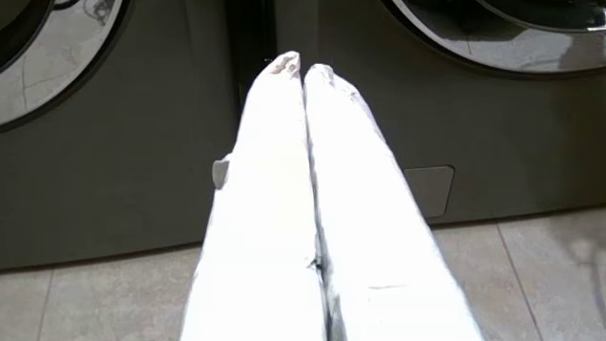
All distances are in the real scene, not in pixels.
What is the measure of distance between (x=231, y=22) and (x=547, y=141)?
0.435 meters

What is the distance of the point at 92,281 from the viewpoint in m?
0.903

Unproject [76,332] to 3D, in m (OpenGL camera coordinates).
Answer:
(-0.314, -0.224, -0.855)

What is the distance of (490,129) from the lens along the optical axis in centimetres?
79.3

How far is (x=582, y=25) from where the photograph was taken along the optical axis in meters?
0.682

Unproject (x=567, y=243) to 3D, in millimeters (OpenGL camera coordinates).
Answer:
(369, -99, -920)

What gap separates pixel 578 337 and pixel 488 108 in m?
0.316

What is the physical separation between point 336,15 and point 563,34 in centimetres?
24.8

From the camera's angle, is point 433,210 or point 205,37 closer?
point 205,37

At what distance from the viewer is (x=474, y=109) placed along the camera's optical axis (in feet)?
2.509

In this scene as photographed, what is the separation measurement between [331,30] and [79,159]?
351mm

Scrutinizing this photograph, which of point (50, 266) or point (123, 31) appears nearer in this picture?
point (123, 31)

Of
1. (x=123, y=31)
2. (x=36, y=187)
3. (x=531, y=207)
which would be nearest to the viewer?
(x=123, y=31)

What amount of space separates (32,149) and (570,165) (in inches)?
27.53

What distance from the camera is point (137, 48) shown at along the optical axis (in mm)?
653

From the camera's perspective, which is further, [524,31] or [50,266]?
[50,266]

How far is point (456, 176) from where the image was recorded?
0.851 meters

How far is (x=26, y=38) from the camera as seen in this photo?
0.612m

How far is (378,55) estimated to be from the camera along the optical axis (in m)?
0.689

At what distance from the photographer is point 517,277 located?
34.93 inches

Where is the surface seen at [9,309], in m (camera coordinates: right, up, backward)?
(-0.425, -0.200, -0.880)

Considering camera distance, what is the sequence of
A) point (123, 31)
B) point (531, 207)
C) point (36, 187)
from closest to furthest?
point (123, 31) < point (36, 187) < point (531, 207)

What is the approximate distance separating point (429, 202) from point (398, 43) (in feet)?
0.936
